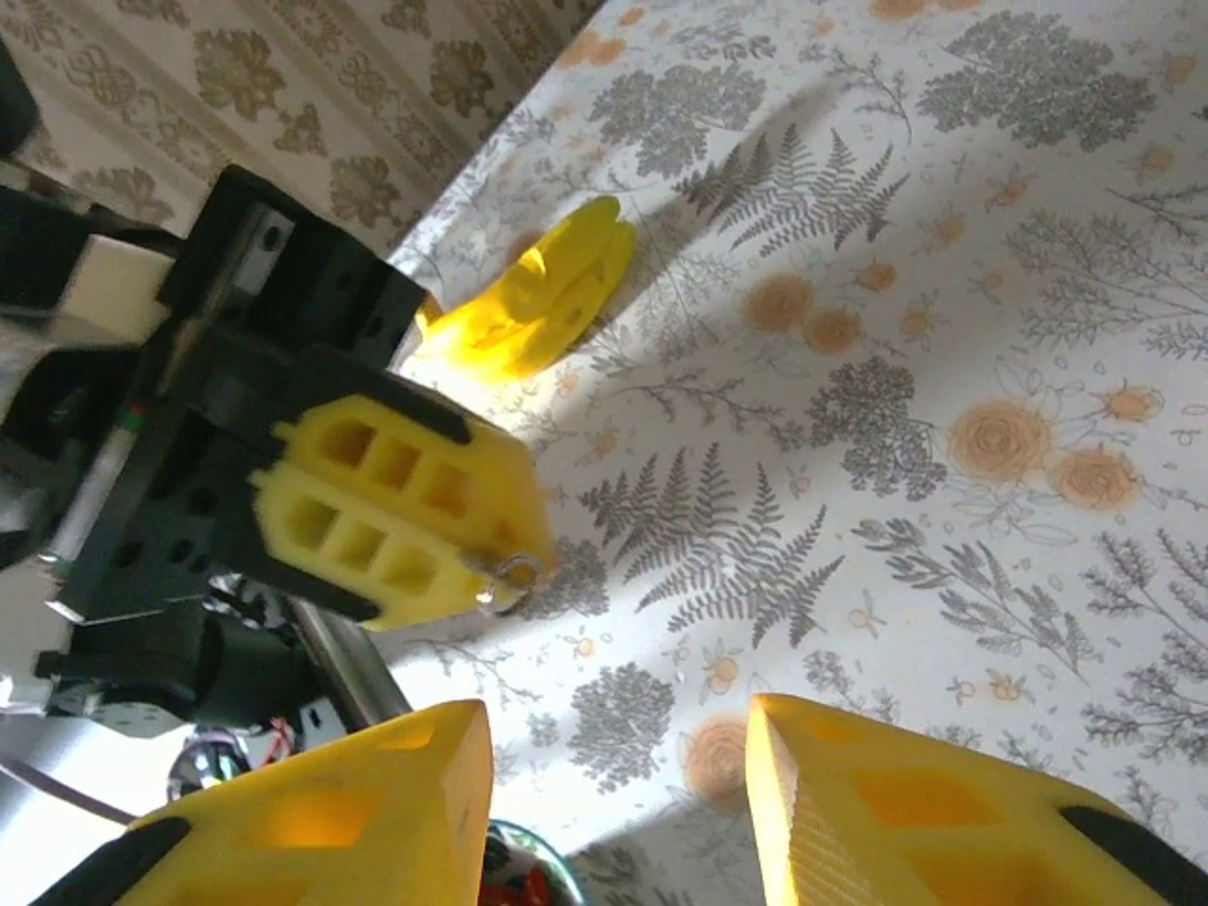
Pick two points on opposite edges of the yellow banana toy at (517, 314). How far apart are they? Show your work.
Physical span ≈ 15.0 cm
Endpoints: (441, 360), (635, 244)
Apparent span = √((635 − 441)² + (360 − 244)²) = 226 px
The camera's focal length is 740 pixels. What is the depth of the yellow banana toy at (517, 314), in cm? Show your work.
Distance from the camera = focal length × physical span ÷ apparent span = 740 × 15.0 ÷ 226 = 49.1 cm
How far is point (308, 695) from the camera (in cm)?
47.1
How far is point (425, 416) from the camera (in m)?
0.16
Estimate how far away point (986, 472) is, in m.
0.34
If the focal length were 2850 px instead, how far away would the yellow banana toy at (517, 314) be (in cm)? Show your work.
Distance from the camera = focal length × physical span ÷ apparent span = 2850 × 15.0 ÷ 226 = 189.2 cm
